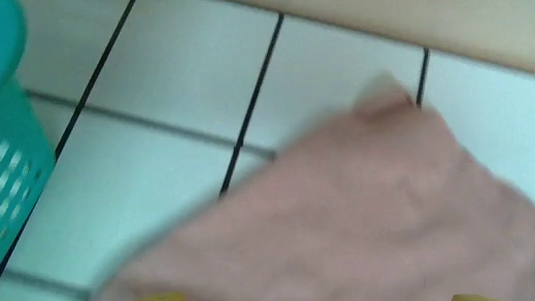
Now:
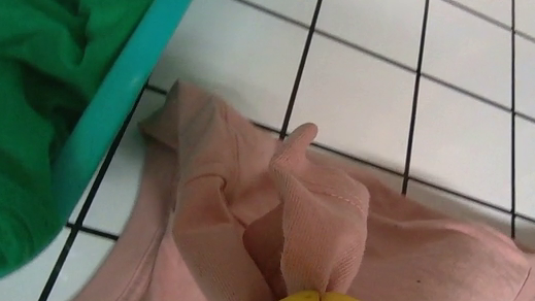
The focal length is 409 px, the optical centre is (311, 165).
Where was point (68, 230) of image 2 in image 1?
out of view
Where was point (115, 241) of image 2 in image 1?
out of view
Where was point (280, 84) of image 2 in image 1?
out of view
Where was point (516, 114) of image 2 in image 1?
out of view
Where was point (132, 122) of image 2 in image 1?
out of view
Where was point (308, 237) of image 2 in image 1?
moved
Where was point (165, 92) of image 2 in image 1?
out of view
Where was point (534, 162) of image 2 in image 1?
out of view
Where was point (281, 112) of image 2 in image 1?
out of view
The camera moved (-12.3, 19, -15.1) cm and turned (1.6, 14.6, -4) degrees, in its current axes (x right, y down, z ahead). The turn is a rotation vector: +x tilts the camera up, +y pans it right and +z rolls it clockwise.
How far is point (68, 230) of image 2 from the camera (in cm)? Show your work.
Match in image 1: out of view, so can't triangulate
Estimated depth ≈ 22.8 cm
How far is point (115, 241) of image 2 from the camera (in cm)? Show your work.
Match in image 1: out of view, so can't triangulate
Estimated depth ≈ 23.3 cm
